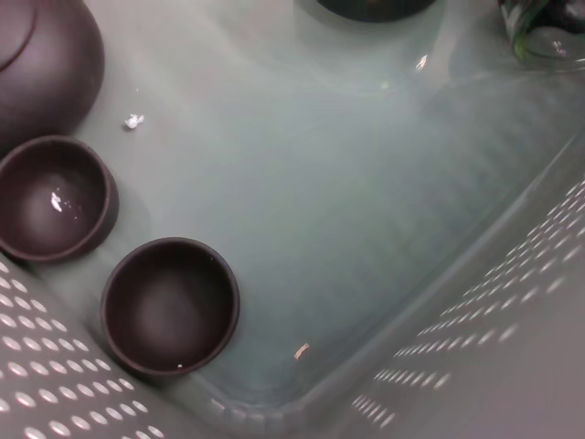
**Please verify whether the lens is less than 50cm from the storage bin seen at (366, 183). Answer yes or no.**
Yes.

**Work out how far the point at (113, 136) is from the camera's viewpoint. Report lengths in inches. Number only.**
9.4

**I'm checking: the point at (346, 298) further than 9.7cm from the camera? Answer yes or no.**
Yes.

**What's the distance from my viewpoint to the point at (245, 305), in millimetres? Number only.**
220

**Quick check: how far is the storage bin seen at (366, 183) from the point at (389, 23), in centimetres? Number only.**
7.5

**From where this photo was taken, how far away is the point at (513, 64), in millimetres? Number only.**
239

